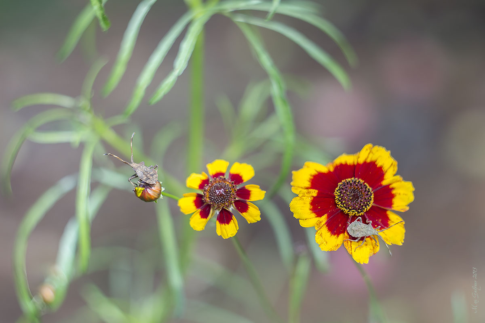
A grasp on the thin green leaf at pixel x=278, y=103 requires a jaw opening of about 4 mm.
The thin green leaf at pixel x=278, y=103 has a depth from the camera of 149 mm.
